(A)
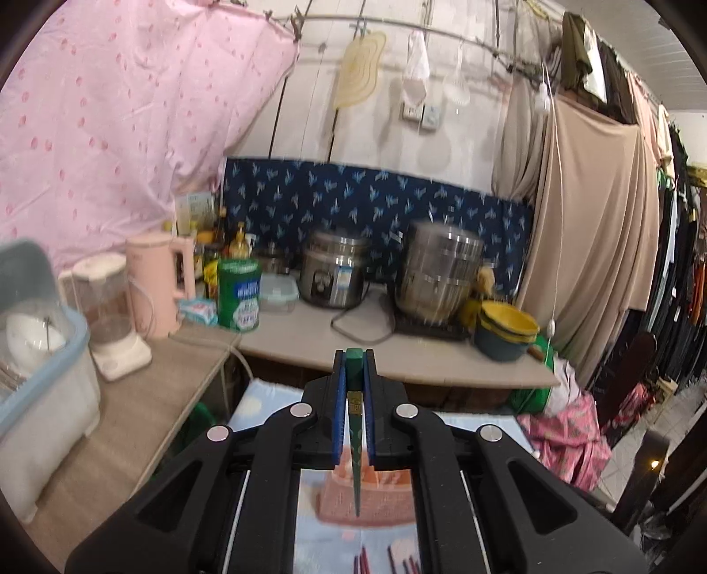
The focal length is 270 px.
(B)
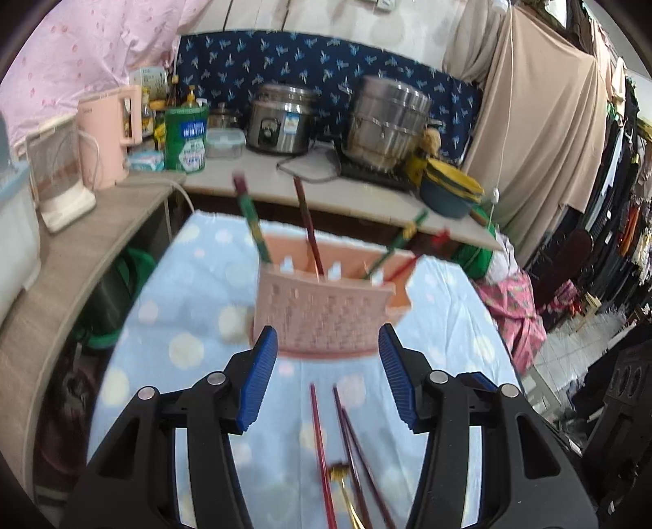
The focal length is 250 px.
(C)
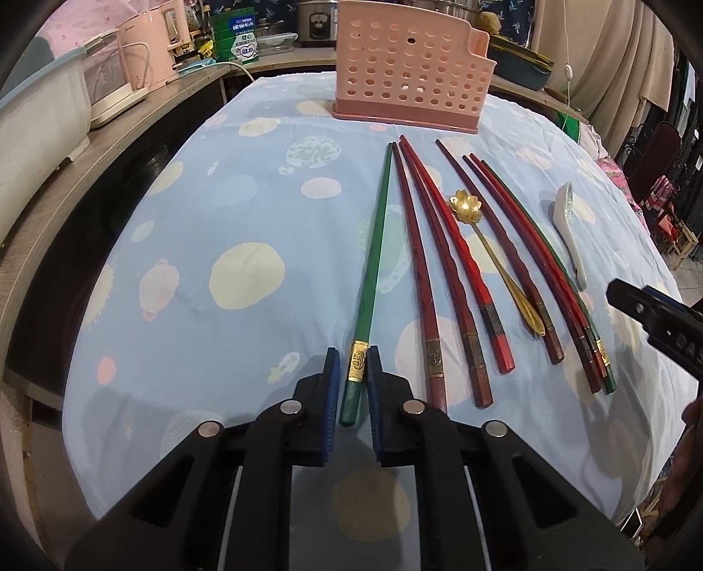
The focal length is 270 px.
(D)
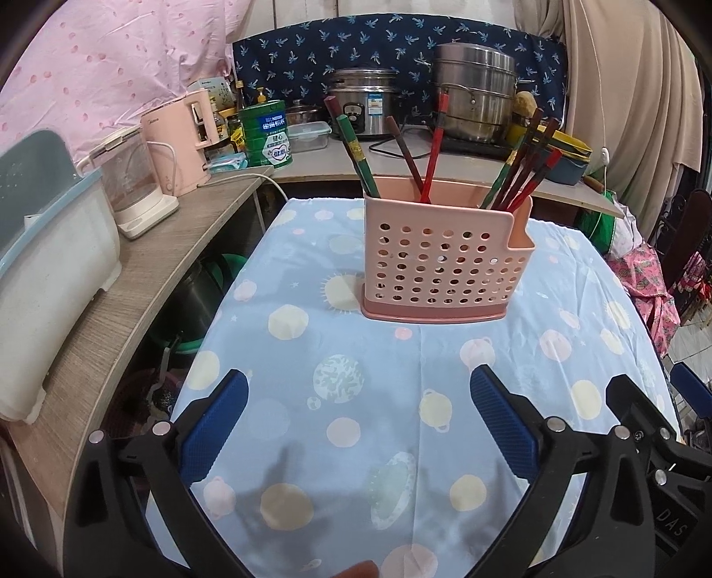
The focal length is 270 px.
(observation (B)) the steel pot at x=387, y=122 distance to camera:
67.7 centimetres
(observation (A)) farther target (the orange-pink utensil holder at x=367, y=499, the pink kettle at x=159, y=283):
the pink kettle
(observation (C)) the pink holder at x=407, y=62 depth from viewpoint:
20.6 centimetres
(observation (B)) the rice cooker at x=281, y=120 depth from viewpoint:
72.5 centimetres
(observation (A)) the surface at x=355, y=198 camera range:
109.2 centimetres
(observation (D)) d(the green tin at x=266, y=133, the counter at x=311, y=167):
15.2 centimetres
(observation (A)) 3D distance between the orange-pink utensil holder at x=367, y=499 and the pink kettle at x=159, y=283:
59.4 centimetres
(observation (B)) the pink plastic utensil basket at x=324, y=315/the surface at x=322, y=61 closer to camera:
the pink plastic utensil basket at x=324, y=315
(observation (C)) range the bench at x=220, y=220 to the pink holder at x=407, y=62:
24.1 centimetres
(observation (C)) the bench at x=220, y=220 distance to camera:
17.2 centimetres
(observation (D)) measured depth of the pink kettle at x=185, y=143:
47.9 centimetres
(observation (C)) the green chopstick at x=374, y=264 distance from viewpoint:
15.5 centimetres
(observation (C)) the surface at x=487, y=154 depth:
24.2 centimetres
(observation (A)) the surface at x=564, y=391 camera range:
80.0 centimetres
